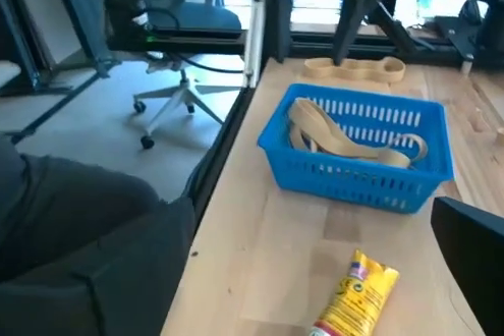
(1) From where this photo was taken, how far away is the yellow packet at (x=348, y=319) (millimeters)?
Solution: About 193 millimeters.
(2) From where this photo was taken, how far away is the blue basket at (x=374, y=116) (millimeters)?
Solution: About 342 millimeters.
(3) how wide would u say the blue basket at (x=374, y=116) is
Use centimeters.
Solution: About 15.2 centimeters.
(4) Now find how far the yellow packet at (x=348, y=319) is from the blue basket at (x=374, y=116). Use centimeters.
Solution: The distance is about 20.8 centimeters.
